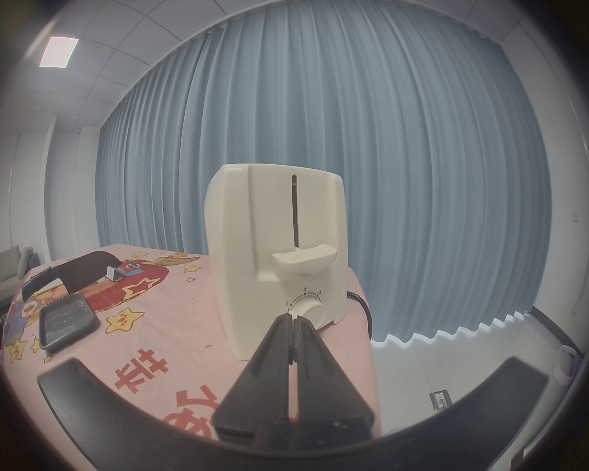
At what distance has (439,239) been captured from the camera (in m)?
0.642

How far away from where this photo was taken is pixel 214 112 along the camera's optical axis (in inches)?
33.57

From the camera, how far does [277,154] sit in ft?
2.596

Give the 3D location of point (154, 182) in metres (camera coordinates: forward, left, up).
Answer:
(1.081, 1.228, 0.465)

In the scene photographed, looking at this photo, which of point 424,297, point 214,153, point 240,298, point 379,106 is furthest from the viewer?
point 214,153

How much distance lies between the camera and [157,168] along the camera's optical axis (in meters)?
1.049

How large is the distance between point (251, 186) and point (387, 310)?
1042 mm

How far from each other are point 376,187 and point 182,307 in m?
0.823

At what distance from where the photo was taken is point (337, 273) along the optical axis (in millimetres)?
148

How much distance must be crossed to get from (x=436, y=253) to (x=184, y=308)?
101.6 cm

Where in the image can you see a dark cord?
(369, 317)

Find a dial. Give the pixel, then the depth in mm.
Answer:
(306, 310), 115 mm

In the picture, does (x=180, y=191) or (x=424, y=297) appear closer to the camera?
(x=424, y=297)

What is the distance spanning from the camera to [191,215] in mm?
1004

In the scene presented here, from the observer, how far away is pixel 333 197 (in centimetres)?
13.7

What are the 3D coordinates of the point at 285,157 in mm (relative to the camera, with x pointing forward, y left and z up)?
(754, 44, 392)

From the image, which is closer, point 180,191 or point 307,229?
point 307,229

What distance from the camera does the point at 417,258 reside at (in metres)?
0.712

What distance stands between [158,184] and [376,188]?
5.306ft
